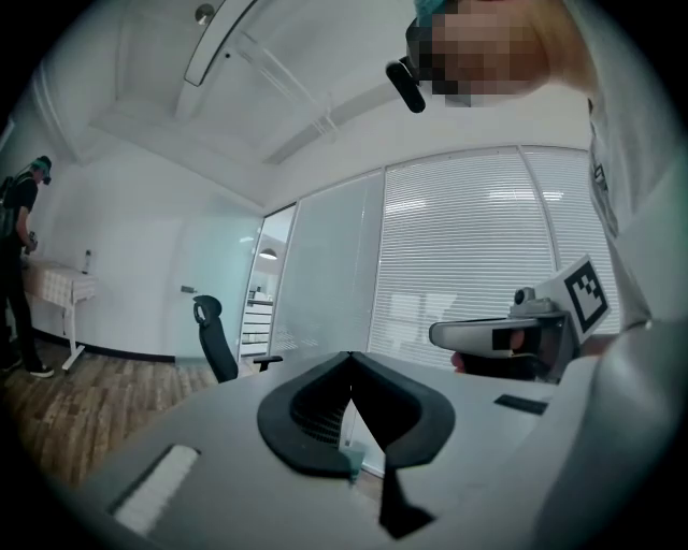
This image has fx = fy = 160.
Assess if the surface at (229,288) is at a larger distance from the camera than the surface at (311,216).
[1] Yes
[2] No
1

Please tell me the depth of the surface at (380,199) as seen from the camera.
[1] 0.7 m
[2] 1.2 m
2

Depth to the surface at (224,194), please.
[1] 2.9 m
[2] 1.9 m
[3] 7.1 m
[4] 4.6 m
2

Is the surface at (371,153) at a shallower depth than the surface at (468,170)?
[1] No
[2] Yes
1

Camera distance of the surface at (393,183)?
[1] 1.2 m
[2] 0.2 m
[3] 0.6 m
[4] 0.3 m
1

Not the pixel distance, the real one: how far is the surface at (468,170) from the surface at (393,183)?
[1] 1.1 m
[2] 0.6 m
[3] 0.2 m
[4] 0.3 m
2

